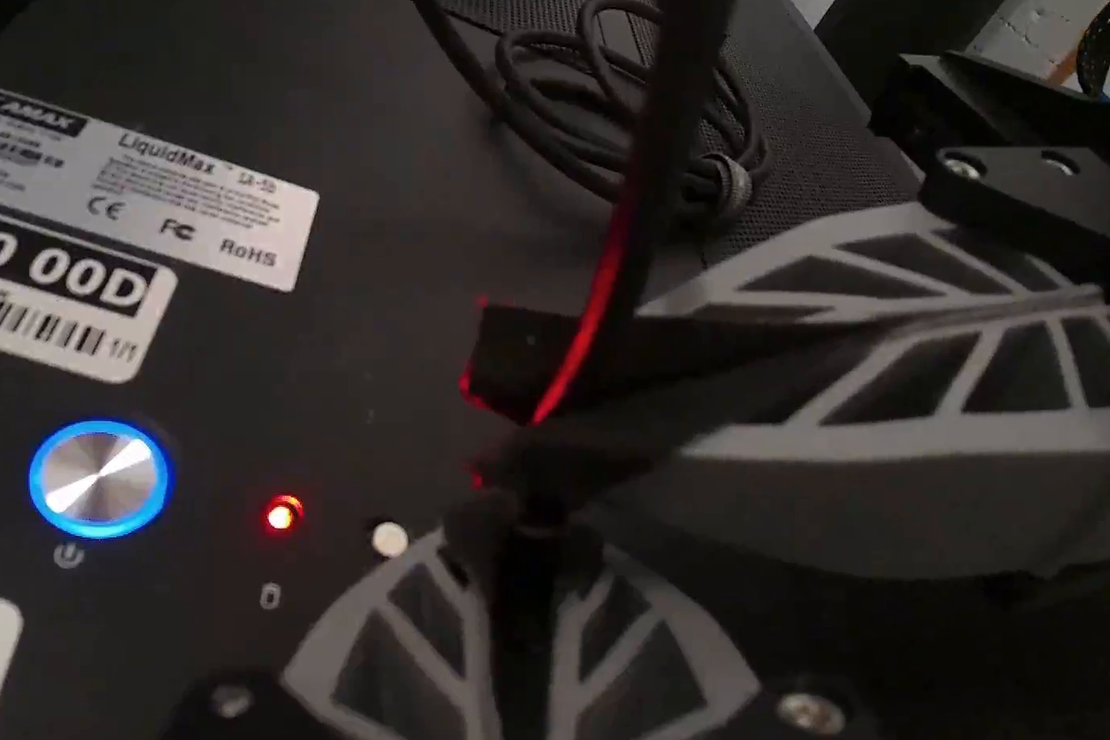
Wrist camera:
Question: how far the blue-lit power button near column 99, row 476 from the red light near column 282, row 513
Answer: approximately 2.5 cm

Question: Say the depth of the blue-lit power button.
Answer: approximately 9.8 cm

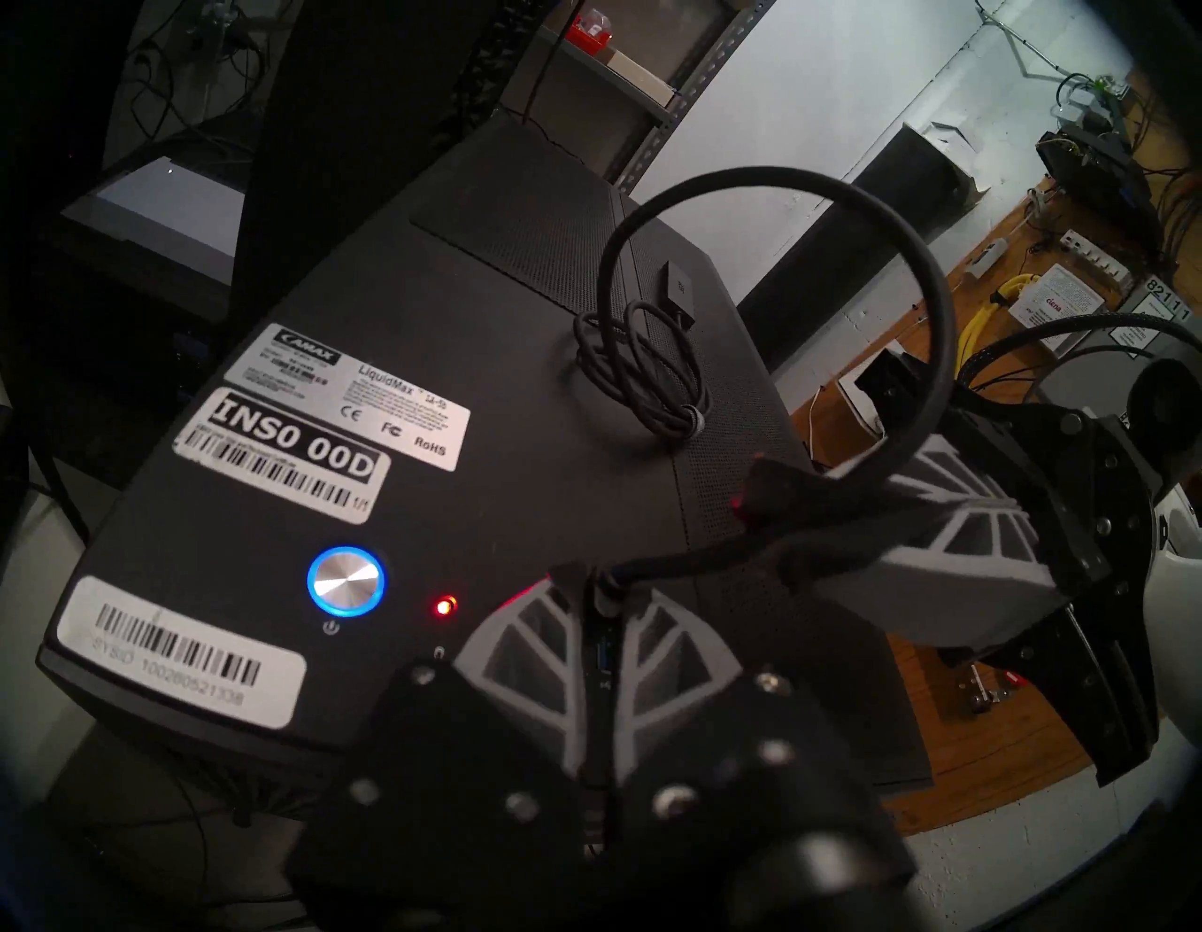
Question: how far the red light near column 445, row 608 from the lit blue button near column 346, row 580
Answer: approximately 2.5 cm

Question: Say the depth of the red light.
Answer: approximately 11.3 cm

